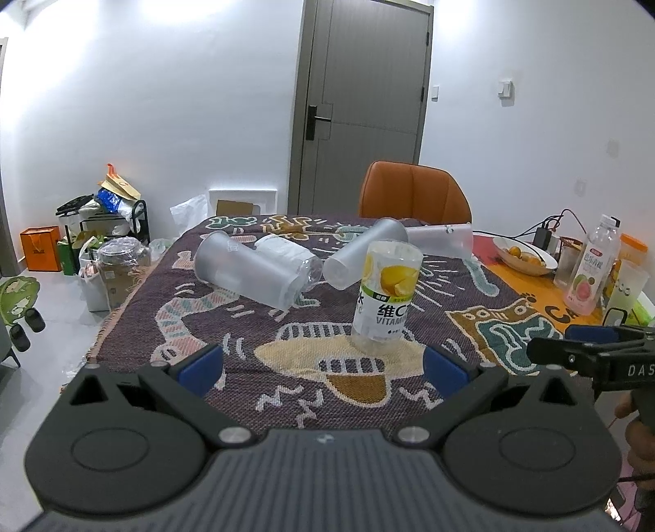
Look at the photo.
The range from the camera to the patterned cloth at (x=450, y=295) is 49.0 centimeters.
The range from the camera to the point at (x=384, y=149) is 187.5 centimeters.
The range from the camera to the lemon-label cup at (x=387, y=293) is 30.9 centimeters.
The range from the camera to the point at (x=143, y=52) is 128.6 centimeters.
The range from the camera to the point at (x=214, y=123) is 162.5 centimeters.
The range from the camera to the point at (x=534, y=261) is 63.4 centimeters.
